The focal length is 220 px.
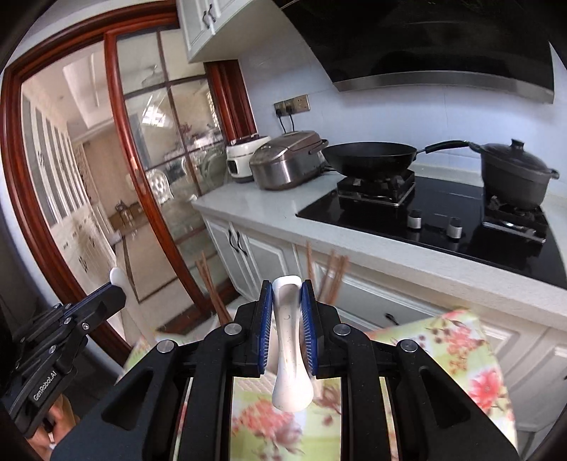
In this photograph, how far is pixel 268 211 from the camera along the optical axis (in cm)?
74.1

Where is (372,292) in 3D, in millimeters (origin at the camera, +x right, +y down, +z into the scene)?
(221, 147, 509)

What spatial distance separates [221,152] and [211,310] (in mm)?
1141

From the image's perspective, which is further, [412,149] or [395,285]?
[412,149]

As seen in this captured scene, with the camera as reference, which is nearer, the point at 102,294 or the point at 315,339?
the point at 315,339

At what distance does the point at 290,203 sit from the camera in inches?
29.90

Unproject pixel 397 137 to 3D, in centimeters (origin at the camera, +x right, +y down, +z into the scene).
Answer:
(46.6, -40.3, 75.7)

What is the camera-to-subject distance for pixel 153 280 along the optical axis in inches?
80.55

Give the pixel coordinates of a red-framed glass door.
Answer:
(148,170)

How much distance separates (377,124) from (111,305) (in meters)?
0.998

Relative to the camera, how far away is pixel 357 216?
0.556 meters

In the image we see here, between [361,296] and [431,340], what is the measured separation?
0.255m

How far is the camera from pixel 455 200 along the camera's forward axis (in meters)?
0.499

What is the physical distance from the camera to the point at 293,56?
2.804ft

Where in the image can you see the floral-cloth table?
(461, 340)

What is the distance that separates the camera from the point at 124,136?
86.2 centimetres

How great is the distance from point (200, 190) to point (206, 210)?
1.322 ft

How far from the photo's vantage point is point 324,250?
0.519 m

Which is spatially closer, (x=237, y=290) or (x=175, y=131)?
(x=175, y=131)
